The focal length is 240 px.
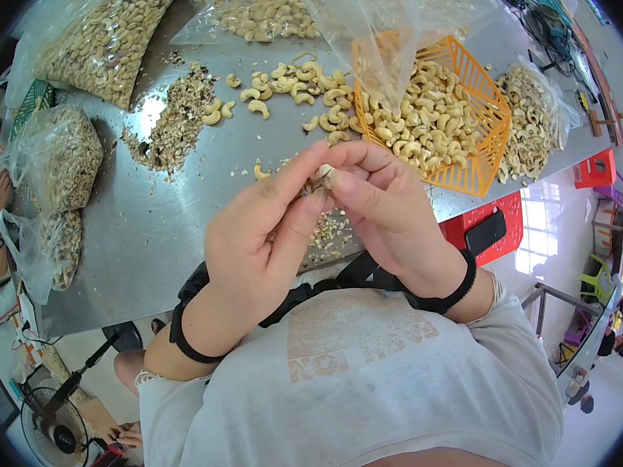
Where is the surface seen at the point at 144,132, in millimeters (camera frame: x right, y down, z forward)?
(-252, -152, 273)

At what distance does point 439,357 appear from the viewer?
13.4 cm

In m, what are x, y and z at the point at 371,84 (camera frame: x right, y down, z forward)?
(0.079, -0.196, 0.265)

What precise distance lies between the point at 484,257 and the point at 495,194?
351 mm

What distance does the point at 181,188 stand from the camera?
0.29 m

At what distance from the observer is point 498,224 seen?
1.777 ft

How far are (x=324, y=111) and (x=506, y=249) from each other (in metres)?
0.70

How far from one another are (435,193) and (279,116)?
238 mm

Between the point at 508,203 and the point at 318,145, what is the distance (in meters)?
0.74

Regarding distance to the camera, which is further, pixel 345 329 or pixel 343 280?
pixel 343 280

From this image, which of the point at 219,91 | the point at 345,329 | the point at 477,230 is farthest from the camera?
the point at 477,230

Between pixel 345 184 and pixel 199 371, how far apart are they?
22.6cm

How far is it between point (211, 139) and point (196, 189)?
69 millimetres

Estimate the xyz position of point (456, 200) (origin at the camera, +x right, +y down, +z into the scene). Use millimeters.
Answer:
(217, -49, 308)

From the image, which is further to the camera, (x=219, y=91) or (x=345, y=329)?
(x=219, y=91)

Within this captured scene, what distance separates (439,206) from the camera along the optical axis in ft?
1.01

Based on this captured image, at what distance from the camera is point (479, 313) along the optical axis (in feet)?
0.68

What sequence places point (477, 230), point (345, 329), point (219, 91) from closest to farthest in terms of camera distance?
point (345, 329)
point (219, 91)
point (477, 230)

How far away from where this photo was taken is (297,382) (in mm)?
140

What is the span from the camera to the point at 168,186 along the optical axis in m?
0.28

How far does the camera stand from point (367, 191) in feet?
0.43

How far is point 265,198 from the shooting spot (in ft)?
0.39
